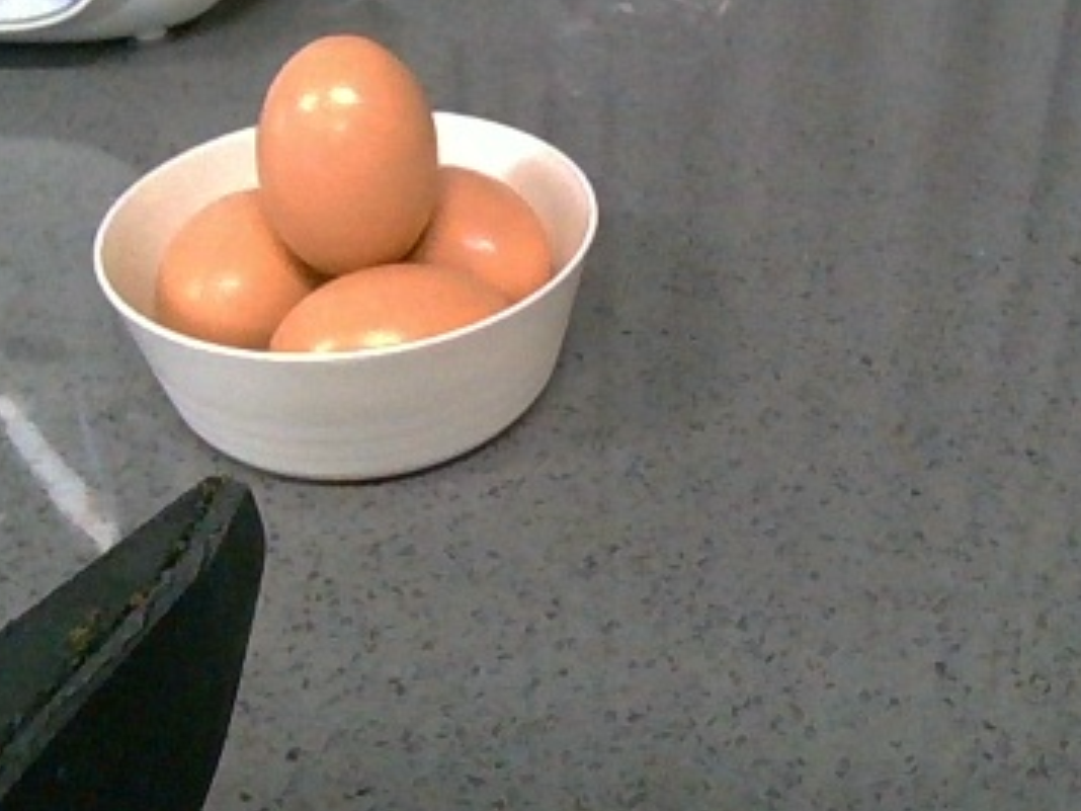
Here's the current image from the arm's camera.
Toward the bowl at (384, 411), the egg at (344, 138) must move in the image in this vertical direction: down.
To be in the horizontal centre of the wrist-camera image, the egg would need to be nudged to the right.
